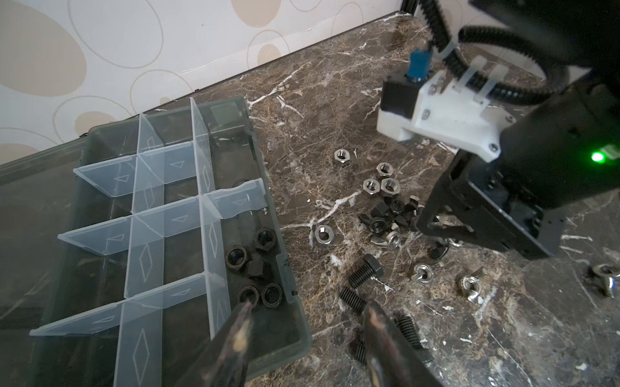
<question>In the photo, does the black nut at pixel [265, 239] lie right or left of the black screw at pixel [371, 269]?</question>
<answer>left</answer>
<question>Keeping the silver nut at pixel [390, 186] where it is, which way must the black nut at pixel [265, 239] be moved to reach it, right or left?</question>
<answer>right</answer>
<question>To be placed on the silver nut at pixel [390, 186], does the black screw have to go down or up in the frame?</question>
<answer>up</answer>
